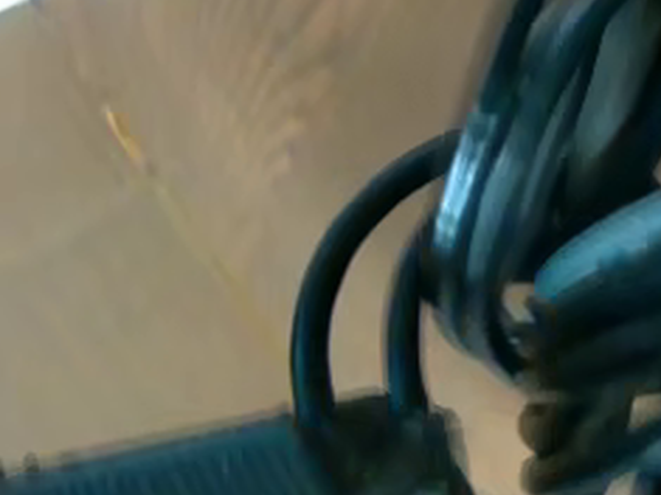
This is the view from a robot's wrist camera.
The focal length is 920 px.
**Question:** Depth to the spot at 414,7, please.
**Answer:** Around 286 millimetres.

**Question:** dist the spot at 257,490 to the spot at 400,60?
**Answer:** Just about 245 millimetres.

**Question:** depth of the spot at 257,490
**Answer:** Looks like 94 millimetres.

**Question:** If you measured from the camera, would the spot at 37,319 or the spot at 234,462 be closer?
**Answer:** The spot at 234,462, it seems.

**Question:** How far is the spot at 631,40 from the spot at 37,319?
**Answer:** Roughly 868 millimetres.

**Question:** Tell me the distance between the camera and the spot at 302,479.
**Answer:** Around 93 millimetres.

